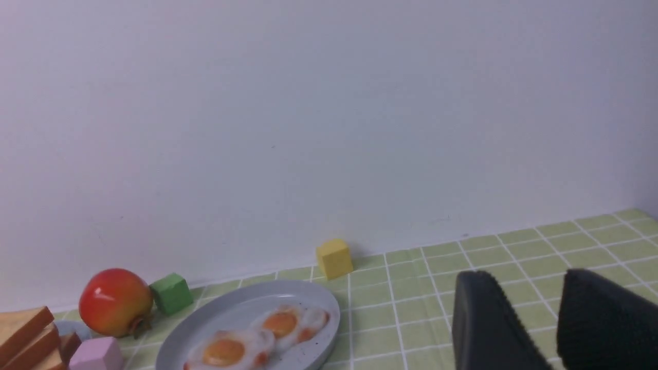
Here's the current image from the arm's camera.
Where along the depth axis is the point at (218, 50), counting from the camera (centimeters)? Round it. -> About 52 centimeters
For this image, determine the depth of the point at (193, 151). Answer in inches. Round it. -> About 22 inches
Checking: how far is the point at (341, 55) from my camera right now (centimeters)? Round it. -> About 52 centimeters
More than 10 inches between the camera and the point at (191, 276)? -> Yes
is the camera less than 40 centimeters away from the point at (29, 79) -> No
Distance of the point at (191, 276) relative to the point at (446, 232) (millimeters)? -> About 349 millimeters
